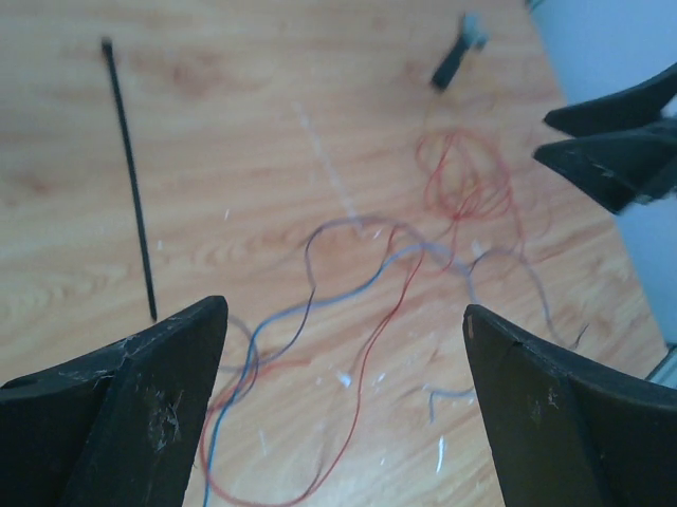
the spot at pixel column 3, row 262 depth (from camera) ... 28 cm
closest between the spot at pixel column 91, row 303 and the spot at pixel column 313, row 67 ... the spot at pixel column 91, row 303
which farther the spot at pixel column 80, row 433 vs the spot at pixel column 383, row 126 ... the spot at pixel column 383, row 126
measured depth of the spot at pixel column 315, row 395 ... 38 cm
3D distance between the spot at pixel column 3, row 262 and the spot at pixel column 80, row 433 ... 29 cm
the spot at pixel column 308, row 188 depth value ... 43 cm
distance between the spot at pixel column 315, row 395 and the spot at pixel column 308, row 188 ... 20 cm
